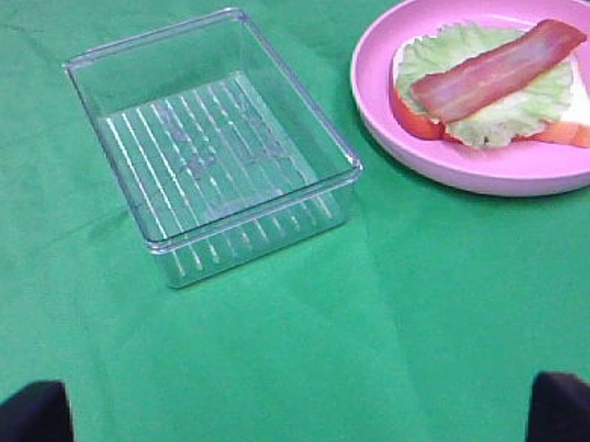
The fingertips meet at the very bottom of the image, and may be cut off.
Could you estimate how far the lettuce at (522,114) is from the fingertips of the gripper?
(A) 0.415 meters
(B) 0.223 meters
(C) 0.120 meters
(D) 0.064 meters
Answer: (A)
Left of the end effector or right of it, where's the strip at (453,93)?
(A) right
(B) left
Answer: (A)
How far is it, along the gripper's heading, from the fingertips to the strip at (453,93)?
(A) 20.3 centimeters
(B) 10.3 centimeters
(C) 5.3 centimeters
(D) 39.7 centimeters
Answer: (D)
